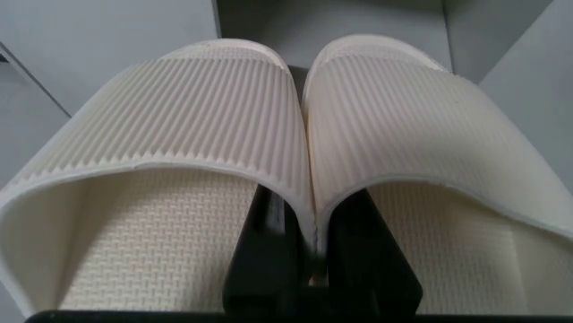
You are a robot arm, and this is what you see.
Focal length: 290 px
The additional distance from the camera to the spot at (126, 43), beyond the spot at (519, 48), is 7.0 centimetres.
The spot at (20, 48) has a depth from the camera of 32.6 centimetres.
The depth at the spot at (151, 23) is 27.0 centimetres.
The depth at the spot at (75, 63) is 33.2 centimetres.
